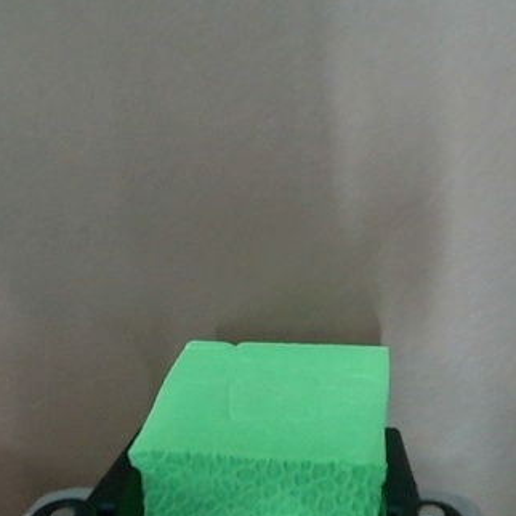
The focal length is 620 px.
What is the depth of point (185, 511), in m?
0.14
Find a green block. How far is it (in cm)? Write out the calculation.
Location: (260, 457)
Edges: (144, 482), (381, 488)
Size in the image = √((381 − 144)² + (488 − 482)²) = 237 px
Physical size ≈ 5.2 cm
Distance = focal length × physical size / size in the image = 620 × 5.2 / 237 = 13.6 cm
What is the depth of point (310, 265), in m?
0.19
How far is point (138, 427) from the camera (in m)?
0.20
